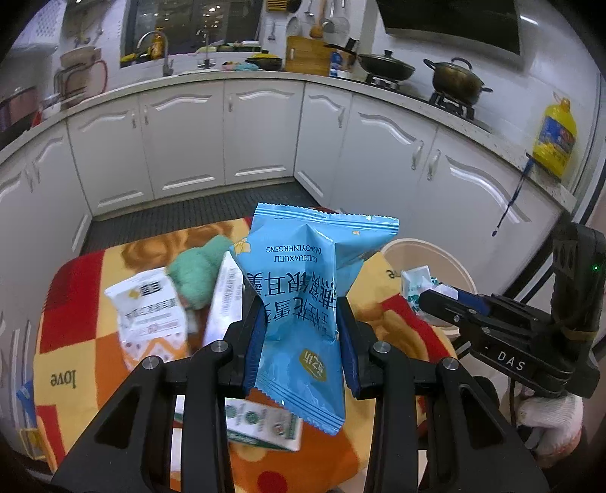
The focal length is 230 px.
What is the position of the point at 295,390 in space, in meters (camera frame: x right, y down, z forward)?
(-0.002, 0.065, 0.093)

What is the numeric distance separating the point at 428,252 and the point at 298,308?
53.1 centimetres

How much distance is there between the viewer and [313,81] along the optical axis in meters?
1.008

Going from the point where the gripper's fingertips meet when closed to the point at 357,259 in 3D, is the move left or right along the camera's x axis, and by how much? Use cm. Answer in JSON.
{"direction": "right", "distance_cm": 2.9}

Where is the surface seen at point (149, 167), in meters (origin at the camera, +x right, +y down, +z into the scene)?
(-0.843, -0.452, 1.053)

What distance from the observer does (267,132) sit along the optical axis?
125.2 centimetres

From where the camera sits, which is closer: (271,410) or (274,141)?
(271,410)

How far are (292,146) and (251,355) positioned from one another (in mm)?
1479

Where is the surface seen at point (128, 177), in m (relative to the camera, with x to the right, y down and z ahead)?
(-0.975, -0.402, 1.016)

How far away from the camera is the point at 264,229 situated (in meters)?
0.106

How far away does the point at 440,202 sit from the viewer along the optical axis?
2.065 feet

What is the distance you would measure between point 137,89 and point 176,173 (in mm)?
567

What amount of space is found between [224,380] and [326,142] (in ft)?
3.974

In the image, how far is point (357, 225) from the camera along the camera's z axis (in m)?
0.109

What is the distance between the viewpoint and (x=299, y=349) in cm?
10.6

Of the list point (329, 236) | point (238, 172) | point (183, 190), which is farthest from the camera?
point (238, 172)

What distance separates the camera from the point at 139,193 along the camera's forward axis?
111.5cm

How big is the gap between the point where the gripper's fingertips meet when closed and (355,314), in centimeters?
17.3

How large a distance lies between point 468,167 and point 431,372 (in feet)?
2.206

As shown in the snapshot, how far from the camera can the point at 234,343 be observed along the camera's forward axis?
0.080 m

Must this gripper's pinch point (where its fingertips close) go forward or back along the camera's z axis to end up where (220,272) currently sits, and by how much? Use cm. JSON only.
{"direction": "forward", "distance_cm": 11.4}

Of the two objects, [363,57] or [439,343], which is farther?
[363,57]

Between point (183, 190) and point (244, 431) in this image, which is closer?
point (244, 431)

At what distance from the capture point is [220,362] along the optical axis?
7.0 cm

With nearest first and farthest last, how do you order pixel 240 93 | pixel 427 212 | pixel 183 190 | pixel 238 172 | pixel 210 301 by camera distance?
pixel 210 301, pixel 427 212, pixel 240 93, pixel 183 190, pixel 238 172

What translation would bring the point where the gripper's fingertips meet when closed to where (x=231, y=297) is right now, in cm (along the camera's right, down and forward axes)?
(-6.9, 1.5, 9.5)

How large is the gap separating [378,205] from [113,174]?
1.387 metres
